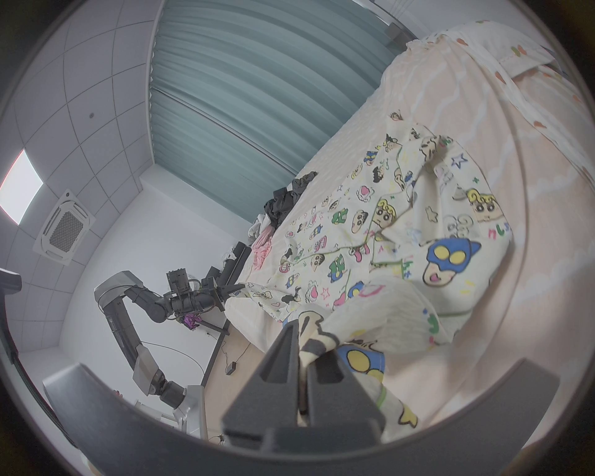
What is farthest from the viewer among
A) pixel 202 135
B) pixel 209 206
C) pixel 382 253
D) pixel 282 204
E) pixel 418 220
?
pixel 209 206

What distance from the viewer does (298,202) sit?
2.878 feet

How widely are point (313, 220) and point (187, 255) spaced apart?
273.9 centimetres

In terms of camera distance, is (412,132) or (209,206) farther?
(209,206)

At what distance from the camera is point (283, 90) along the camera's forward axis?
3.760 feet

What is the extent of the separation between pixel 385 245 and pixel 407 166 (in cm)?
13.4

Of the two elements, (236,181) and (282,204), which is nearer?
(282,204)

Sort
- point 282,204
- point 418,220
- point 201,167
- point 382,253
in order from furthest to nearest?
point 201,167, point 282,204, point 382,253, point 418,220

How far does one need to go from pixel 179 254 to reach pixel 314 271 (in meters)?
2.866

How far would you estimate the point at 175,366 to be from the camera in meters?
1.767

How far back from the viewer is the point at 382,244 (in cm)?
20.6

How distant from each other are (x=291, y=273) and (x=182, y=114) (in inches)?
98.02

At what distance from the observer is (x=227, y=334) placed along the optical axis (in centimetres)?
227.5

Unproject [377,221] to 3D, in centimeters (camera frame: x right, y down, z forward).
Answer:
(12.4, -2.7, 23.1)

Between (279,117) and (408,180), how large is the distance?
5.480 feet

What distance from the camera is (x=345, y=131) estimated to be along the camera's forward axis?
86.0 cm

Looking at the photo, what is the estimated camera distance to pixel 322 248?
1.206ft

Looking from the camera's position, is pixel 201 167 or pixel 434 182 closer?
pixel 434 182

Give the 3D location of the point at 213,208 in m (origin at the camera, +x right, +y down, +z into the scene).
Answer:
(-1.559, -0.562, 2.779)

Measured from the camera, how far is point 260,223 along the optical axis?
40.19 inches

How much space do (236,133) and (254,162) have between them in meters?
0.433

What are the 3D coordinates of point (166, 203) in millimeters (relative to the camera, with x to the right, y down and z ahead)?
(-2351, -630, 2366)

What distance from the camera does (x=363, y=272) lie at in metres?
0.223
